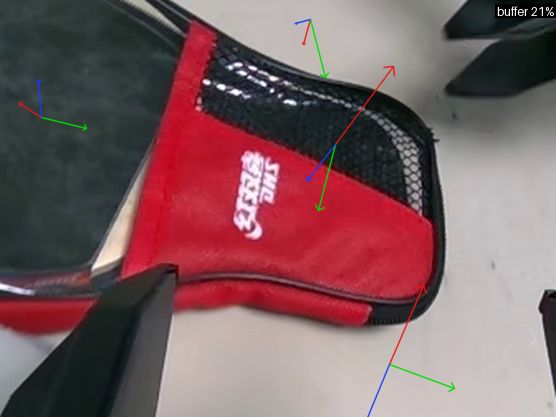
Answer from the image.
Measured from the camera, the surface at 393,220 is 24.5 centimetres away.
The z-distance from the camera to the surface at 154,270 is 12.1 centimetres.
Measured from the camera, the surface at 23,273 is 19.1 centimetres away.
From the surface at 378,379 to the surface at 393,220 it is 5.9 centimetres.
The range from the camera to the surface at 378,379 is 23.4 centimetres.
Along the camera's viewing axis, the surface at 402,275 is 23.8 centimetres out.
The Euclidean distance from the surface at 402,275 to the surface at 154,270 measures 13.6 centimetres.
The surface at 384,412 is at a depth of 22.8 centimetres.
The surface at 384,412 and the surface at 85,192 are 12.7 centimetres apart.
